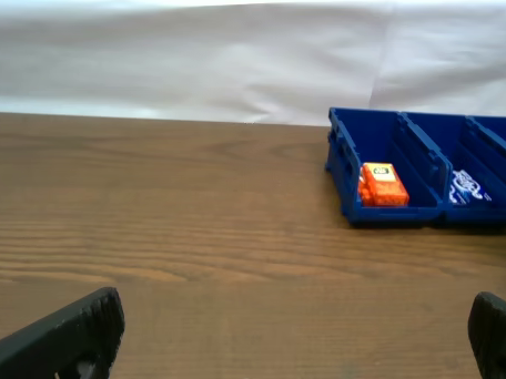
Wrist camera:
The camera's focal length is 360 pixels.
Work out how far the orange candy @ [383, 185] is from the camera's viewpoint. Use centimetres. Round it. 39 cm
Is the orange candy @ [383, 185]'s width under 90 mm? yes
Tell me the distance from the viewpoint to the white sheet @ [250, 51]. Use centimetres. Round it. 56 cm
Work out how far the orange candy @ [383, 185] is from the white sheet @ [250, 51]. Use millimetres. 309 mm
